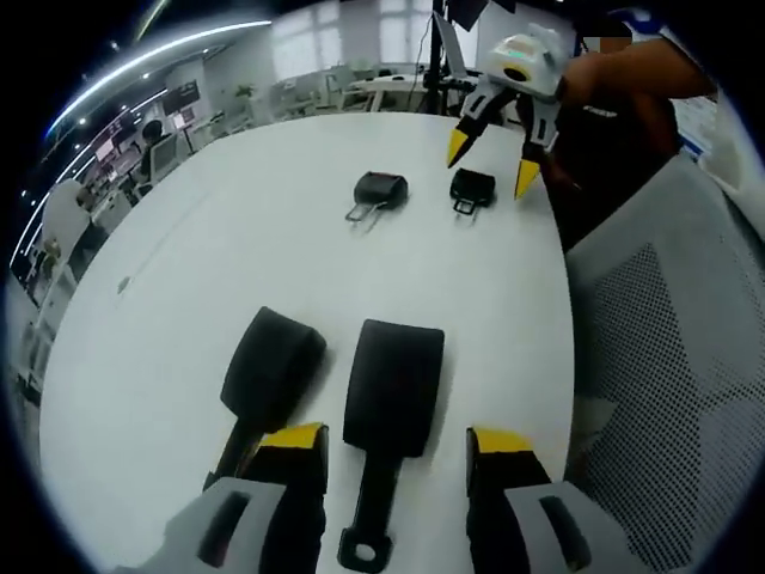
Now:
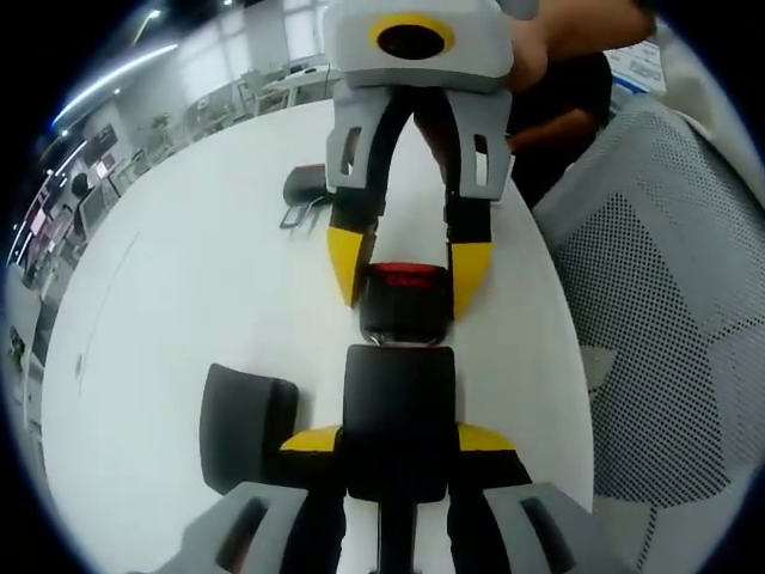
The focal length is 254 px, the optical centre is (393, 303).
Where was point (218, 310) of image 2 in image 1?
[274, 271]
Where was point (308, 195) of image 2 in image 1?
[375, 199]
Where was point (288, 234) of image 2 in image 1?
[351, 226]
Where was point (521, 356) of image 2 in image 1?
[522, 375]
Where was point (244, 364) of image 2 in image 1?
[286, 318]
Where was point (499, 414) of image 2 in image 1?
[488, 417]
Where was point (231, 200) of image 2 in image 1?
[305, 184]
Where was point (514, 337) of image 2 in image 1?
[520, 357]
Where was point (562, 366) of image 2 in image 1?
[558, 394]
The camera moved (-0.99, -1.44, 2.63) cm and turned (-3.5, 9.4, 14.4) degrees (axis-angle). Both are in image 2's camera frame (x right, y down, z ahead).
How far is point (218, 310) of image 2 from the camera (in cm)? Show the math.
Same point in image 1: (274, 271)
Lens distortion: too large to triangulate
Depth by eye ≈ 15.9 cm
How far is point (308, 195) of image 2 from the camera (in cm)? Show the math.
Same point in image 1: (375, 199)
Lens distortion: too large to triangulate
Depth by eye ≈ 20.1 cm
